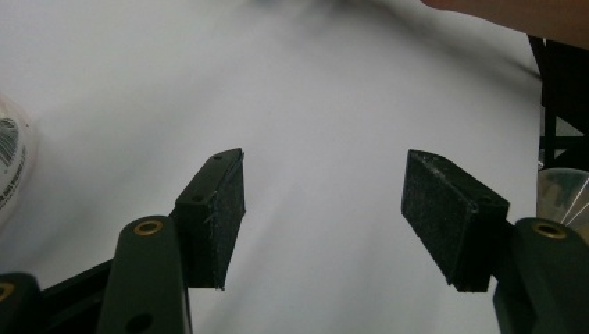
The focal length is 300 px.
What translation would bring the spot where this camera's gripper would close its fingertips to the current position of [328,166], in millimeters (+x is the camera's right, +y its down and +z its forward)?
(14, -3, 100)

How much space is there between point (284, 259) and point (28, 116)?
0.17m

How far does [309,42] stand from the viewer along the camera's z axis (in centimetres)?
26.5

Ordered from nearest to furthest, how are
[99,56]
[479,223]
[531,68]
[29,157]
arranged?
[479,223]
[29,157]
[99,56]
[531,68]

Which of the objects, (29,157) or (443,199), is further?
(29,157)

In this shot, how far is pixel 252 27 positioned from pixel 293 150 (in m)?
0.12

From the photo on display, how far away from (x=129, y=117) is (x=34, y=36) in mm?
85

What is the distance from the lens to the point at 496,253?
0.237 ft

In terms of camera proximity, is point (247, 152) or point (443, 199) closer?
point (443, 199)

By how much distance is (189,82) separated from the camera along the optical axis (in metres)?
0.21

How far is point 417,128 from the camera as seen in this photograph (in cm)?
25.4

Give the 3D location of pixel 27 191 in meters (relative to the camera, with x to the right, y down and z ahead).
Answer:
(-0.138, 0.012, 0.154)

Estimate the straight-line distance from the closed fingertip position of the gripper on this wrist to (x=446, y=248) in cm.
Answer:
4.8

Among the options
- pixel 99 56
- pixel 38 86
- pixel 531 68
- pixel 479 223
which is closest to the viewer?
pixel 479 223

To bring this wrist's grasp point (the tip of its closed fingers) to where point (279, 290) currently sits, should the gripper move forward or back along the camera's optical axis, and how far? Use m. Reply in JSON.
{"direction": "forward", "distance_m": 0.055}

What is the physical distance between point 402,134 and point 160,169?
183 mm

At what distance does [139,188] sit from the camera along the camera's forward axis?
0.17 metres

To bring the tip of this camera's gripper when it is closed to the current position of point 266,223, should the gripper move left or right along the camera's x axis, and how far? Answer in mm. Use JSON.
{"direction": "left", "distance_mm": 27}

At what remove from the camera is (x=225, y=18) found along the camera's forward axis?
250 millimetres

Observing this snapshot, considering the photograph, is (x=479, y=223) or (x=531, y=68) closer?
(x=479, y=223)

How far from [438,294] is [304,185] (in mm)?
110

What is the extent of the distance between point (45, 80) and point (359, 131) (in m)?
0.21

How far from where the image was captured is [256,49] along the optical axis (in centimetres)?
24.3

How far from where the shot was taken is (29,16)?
0.660 ft

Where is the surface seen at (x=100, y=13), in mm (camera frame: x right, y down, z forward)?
(-141, -112, 218)

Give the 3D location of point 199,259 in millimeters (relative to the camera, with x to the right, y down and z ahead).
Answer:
(-23, 23, 74)

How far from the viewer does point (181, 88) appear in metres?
0.21
